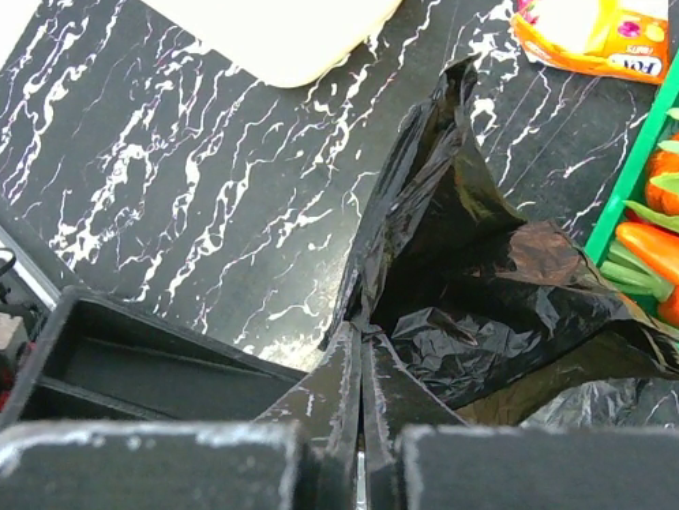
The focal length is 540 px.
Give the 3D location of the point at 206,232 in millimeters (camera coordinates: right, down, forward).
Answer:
(-133, -22, 547)

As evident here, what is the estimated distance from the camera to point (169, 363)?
0.128 m

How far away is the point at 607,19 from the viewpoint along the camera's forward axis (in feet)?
1.262

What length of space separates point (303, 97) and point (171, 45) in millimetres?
176

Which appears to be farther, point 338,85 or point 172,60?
point 172,60

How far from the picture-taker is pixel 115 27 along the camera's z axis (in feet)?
2.026

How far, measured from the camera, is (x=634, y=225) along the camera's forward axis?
34.5cm

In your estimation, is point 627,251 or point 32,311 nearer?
point 627,251

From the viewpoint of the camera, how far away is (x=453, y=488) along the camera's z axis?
0.103 feet

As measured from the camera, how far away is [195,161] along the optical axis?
560 mm

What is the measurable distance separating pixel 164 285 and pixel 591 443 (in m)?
0.564

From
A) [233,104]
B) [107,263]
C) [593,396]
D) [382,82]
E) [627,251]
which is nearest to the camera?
[627,251]

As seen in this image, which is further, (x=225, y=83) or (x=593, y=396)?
(x=225, y=83)

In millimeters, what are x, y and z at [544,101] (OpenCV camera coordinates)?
(170, -127, 436)

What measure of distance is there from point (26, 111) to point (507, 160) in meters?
0.566

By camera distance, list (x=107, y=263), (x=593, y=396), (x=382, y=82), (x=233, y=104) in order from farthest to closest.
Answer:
(x=107, y=263) > (x=233, y=104) > (x=382, y=82) > (x=593, y=396)

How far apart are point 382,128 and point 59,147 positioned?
15.37 inches

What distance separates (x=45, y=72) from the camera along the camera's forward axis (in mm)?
652

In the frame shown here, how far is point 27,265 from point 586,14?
24.71 inches

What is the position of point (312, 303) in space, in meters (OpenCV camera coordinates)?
(-0.024, 0.045, 0.497)

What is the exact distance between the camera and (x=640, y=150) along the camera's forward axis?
350mm

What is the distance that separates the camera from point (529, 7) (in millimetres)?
429

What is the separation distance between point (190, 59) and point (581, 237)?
1.410ft
